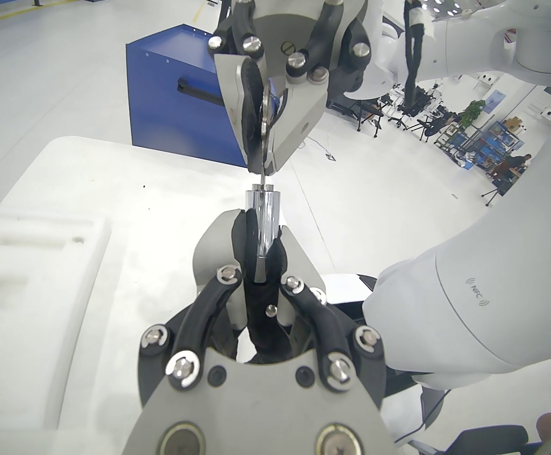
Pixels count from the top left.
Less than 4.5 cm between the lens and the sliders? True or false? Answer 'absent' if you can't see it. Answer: absent
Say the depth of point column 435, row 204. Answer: 291.8 cm from the camera.
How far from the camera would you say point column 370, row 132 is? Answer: Estimated at 417.3 cm.
